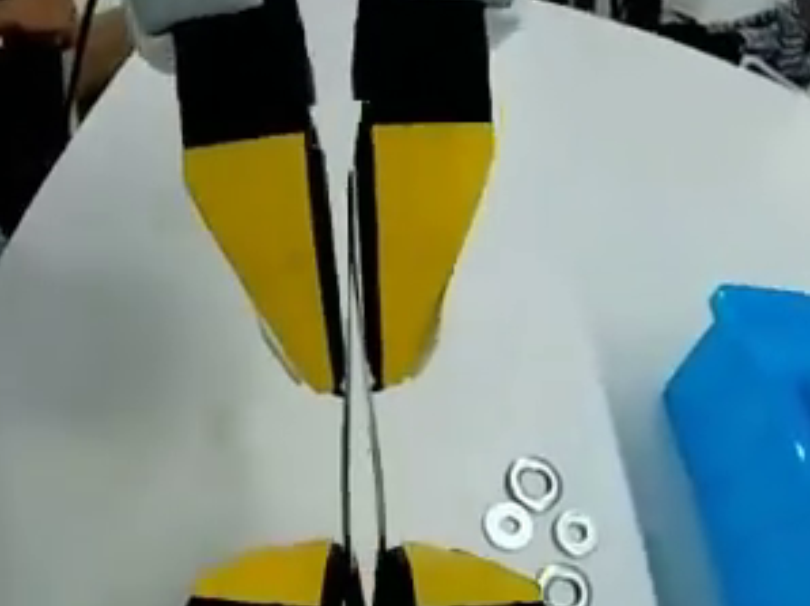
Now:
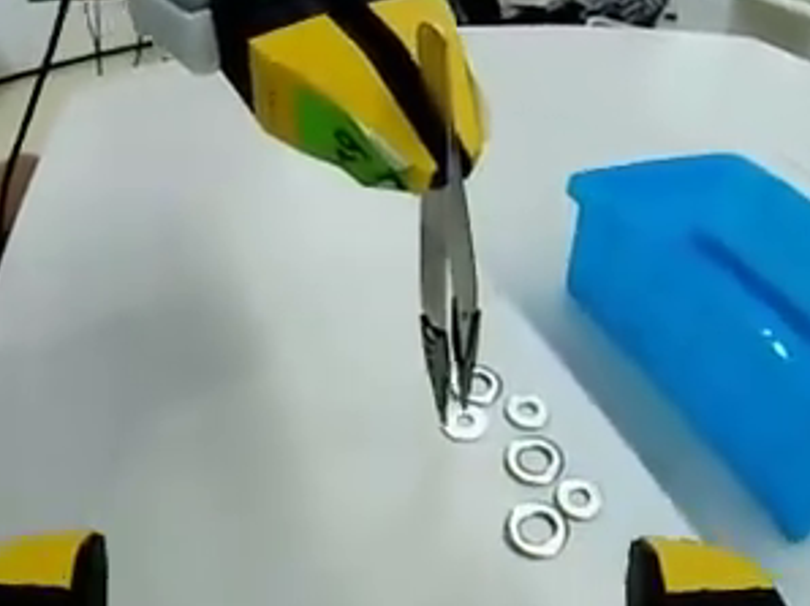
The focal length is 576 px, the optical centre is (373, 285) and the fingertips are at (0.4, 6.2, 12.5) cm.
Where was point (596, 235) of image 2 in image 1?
[716, 355]
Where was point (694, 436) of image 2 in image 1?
out of view
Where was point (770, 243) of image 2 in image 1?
out of view
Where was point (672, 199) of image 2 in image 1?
[800, 340]
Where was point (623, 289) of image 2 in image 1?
[716, 425]
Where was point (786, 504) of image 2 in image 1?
out of view
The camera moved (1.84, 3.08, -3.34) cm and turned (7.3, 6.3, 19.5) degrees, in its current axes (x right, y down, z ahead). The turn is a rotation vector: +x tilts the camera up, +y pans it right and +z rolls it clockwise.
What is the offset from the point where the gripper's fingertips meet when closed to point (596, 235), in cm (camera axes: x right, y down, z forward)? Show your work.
Match in image 1: (716, 355)
Lens distortion: large, but it has little effect on this depth
With the camera's turn undone = (716, 355) rotated by (-7.3, -6.3, -19.5) degrees = (655, 319)
Parallax in y = 319 - 235 = 84 px
Pixels from centre = 319 - 285 = 34 px
Depth = (focal length × move down - pixels from centre × move ahead) / parallax = (576 × 3.08 - 34 × (-3.34)) / 84 = (1774.08 - (-113.56)) / 84 = 1887.64 / 84 = 22.5 cm
Right of the camera ≈ 9.2 cm
Down from the camera ≈ -2.1 cm
Offset = (right, down, depth) - fingertips = (9.2, -2.1, 22.5) - (0.4, 6.2, 12.5) = (8.8, -8.3, 10.0) cm
Between the fingers? no
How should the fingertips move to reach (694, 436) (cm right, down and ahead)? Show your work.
Match in image 1: out of view, so can't triangulate
Depth ≈ 17.6 cm
Right of the camera ≈ 11.4 cm
Down from the camera ≈ 5.4 cm
Offset = (right, down, depth) - fingertips = (11.4, 5.4, 17.6) - (0.4, 6.2, 12.5) = (11.0, -0.8, 5.1) cm
Between the fingers? no
